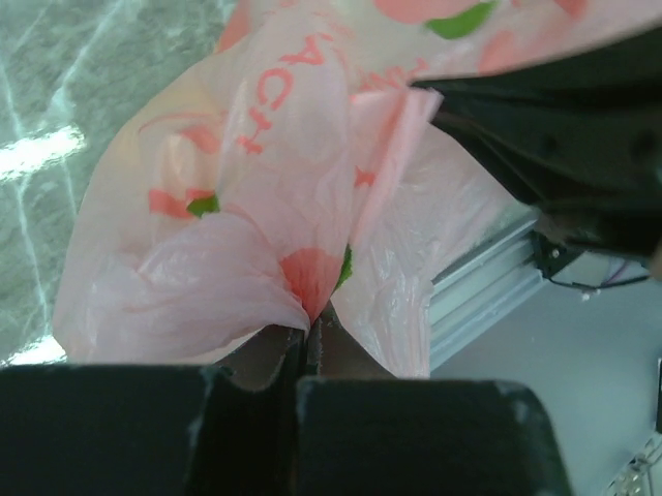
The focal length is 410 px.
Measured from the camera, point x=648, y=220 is 134mm away.
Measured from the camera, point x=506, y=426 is 31mm away.
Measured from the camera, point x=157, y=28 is 284mm away.
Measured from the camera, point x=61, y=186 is 271mm away.
